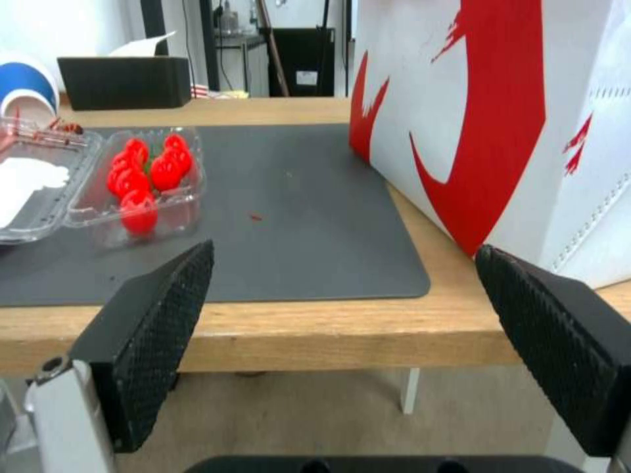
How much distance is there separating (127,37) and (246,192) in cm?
75.6

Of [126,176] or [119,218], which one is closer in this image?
[119,218]

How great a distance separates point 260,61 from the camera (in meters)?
2.25

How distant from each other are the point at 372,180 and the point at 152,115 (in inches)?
19.93

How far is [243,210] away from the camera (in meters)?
0.32

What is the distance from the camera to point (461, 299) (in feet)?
0.69

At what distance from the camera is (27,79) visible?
48.0cm

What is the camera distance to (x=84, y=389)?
0.210ft

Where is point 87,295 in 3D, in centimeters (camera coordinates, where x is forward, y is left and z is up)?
(22.4, 16.2, -3.1)

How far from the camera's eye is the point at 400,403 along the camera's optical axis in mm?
1127

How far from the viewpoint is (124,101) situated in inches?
26.92

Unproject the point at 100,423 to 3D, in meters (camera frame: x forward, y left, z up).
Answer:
(0.066, 0.045, -0.029)

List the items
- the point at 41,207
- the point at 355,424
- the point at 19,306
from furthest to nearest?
1. the point at 355,424
2. the point at 41,207
3. the point at 19,306

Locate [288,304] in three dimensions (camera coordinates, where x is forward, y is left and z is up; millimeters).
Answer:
(213, 18, -33)

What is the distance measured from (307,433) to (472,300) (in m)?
0.96

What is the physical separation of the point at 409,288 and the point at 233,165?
10.93 inches

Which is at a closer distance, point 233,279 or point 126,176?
point 233,279

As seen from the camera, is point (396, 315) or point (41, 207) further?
point (41, 207)

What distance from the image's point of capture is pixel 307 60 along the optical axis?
2.63 m

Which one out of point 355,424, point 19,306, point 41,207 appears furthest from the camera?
point 355,424

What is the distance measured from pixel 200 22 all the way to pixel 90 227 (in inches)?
49.72

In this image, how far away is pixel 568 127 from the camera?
0.16 metres

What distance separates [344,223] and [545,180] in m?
0.15
